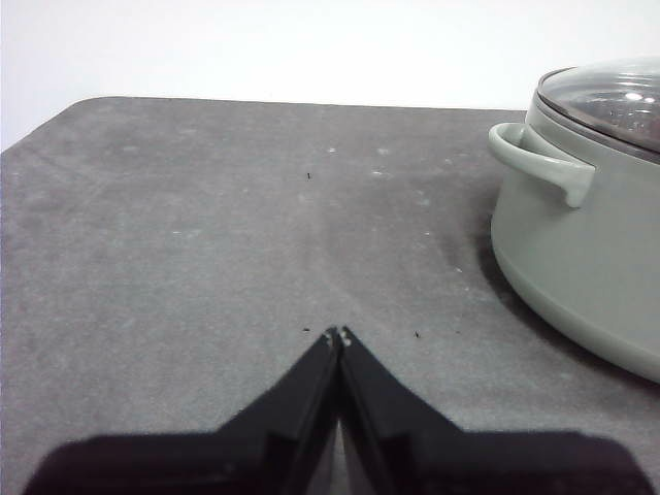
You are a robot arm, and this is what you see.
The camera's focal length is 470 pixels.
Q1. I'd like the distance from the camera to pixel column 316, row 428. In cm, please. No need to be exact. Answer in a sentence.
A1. The distance between the camera and pixel column 316, row 428 comes out to 9 centimeters.

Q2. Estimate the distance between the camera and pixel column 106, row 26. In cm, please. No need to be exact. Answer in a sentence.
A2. Along the camera's viewing axis, pixel column 106, row 26 is 67 centimeters out.

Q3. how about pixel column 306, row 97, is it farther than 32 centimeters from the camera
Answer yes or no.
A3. yes

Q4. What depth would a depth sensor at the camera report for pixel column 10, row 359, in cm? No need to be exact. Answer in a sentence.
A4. Relative to the camera, pixel column 10, row 359 sits at a depth of 27 centimeters.

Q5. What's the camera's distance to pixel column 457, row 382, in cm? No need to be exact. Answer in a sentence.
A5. In camera coordinates, pixel column 457, row 382 has a depth of 28 centimeters.

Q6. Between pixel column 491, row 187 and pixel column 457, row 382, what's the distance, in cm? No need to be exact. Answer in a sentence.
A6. As the crow flies, pixel column 491, row 187 to pixel column 457, row 382 is 29 centimeters.

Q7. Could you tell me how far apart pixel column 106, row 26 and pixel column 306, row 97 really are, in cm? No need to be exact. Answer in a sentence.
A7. The Euclidean distance from pixel column 106, row 26 to pixel column 306, row 97 measures 30 centimeters.

